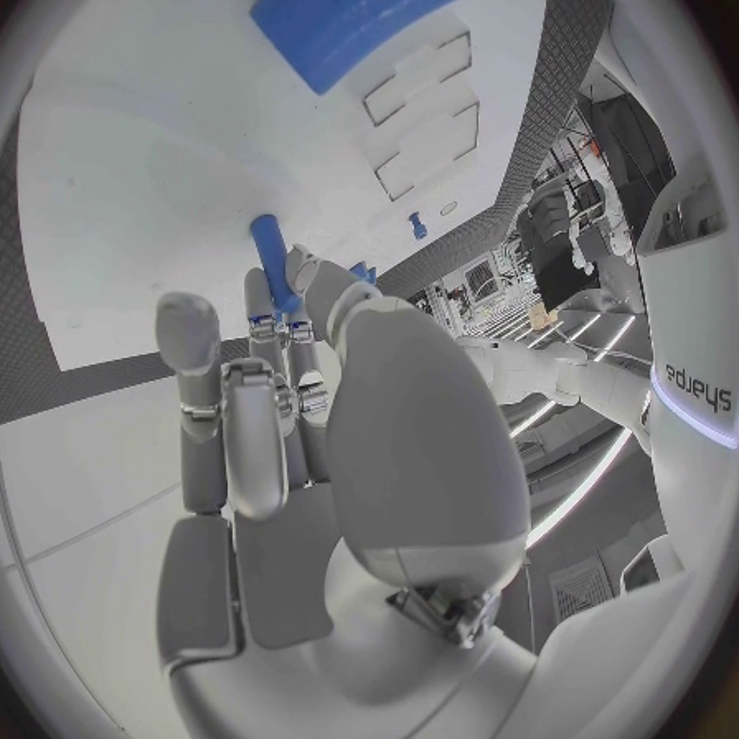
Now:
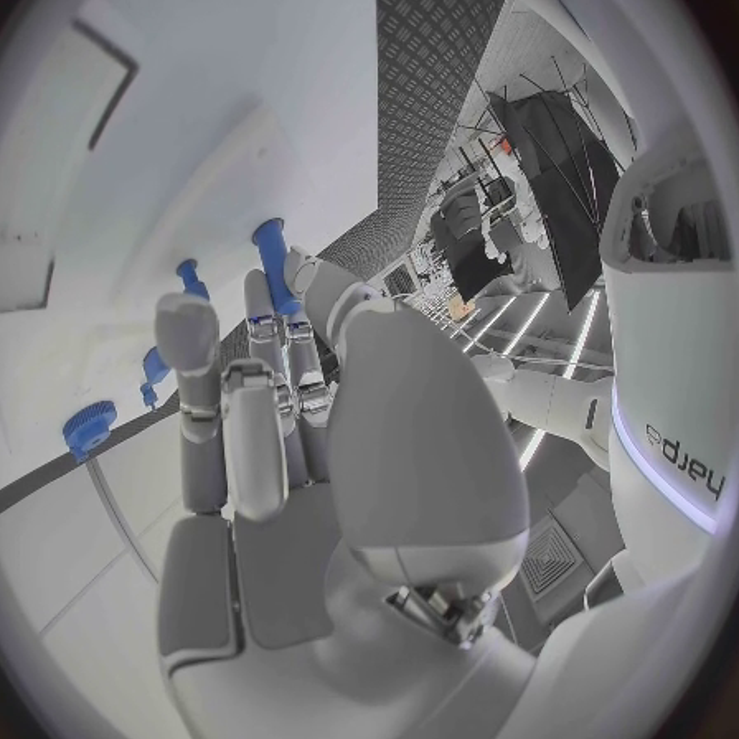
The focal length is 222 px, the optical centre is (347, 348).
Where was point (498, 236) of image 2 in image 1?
[587, 244]
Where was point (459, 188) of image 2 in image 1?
[547, 188]
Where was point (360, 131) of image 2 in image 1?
[501, 163]
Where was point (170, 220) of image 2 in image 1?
[428, 188]
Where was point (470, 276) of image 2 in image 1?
[555, 284]
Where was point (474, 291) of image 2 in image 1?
[557, 301]
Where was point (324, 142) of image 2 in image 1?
[486, 168]
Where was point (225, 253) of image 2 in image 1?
[427, 213]
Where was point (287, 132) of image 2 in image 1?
[477, 163]
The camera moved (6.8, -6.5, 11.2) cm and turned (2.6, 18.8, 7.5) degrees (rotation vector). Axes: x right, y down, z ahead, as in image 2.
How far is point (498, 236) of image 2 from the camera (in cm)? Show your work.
Same point in image 1: (587, 244)
Lens distortion: too large to triangulate
Depth by eye ≈ 201.4 cm
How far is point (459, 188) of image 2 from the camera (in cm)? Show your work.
Same point in image 1: (547, 188)
Lens distortion: too large to triangulate
Depth by eye ≈ 150.6 cm
